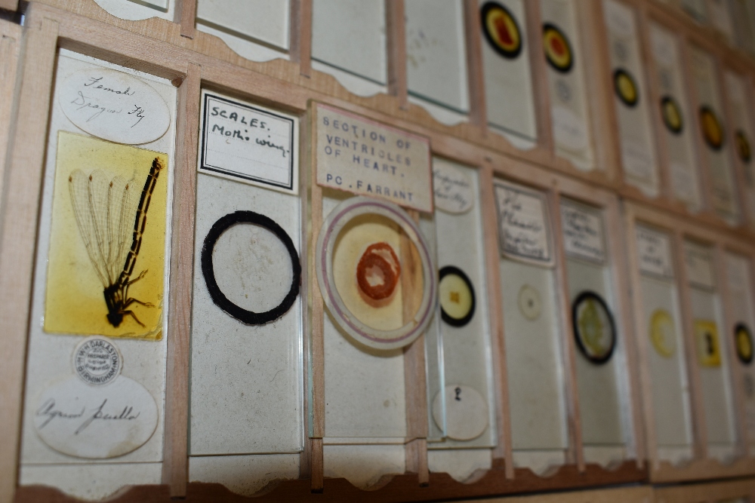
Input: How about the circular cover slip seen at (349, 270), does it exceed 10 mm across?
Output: yes
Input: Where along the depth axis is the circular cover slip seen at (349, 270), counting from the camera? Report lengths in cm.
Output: 22 cm
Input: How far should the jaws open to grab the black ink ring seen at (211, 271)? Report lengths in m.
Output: 0.02 m
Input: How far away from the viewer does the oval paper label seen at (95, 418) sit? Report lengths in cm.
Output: 18 cm
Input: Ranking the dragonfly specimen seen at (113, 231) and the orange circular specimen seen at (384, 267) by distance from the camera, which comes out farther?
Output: the orange circular specimen
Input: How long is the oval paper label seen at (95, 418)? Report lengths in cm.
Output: 2 cm
